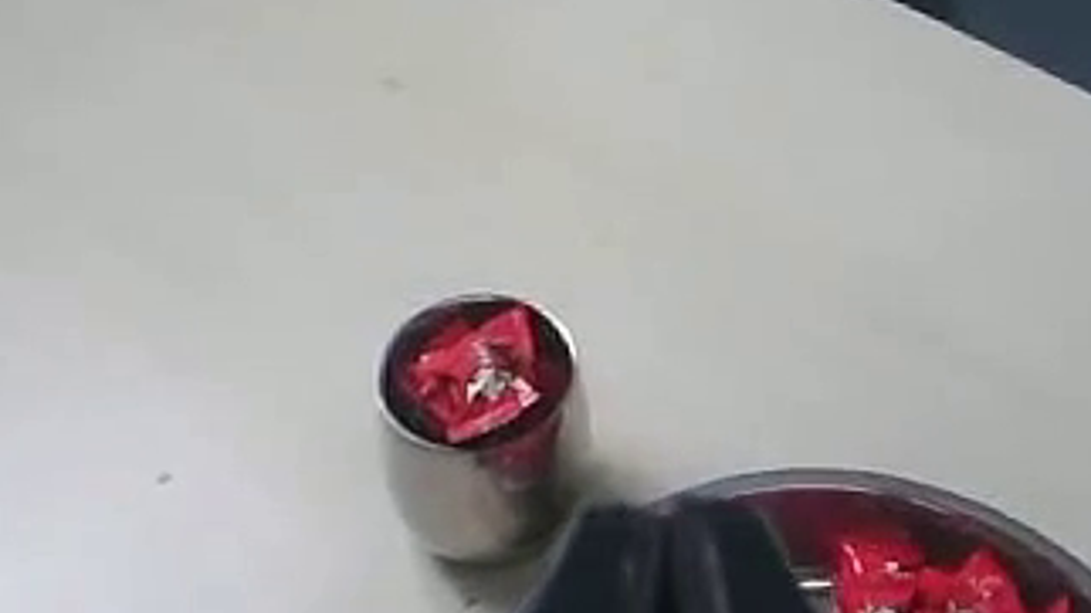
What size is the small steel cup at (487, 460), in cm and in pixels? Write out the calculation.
Actual size ≈ 9.0 cm
Opposite edges: (470, 295), (498, 561)
Size in the image = √((498 − 470)² + (561 − 295)²) = 267 px
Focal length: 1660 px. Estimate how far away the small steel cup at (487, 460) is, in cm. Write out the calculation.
Depth = focal length × actual size / size in the image = 1660 × 9.0 / 267 = 56.0 cm
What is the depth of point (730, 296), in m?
0.678
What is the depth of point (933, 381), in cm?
64.6
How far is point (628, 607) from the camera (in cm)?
9.8
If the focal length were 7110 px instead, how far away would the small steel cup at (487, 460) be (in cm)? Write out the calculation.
Depth = focal length × actual size / size in the image = 7110 × 9.0 / 267 = 239.7 cm
